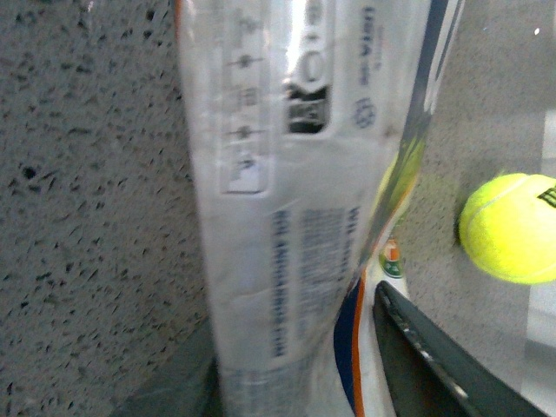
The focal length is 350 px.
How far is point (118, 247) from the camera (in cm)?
9.5
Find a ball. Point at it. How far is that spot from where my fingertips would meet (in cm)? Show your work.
Where the fingertips would meet: pixel (305, 290), depth ≈ 10.0 cm
Ball: pixel (508, 216), depth ≈ 18.9 cm
Ahead = object depth − fingertip depth = 18.9 − 10.0 = 8.9 cm
Right of the fingertips ≈ 11.9 cm
Down from the fingertips ≈ -2.0 cm
Distance = √(ahead² + right² + down²) = √(8.9² + 11.9² + (-2.0)²) = 15.0 cm
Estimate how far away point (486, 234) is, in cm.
19.9
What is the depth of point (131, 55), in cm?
9.3
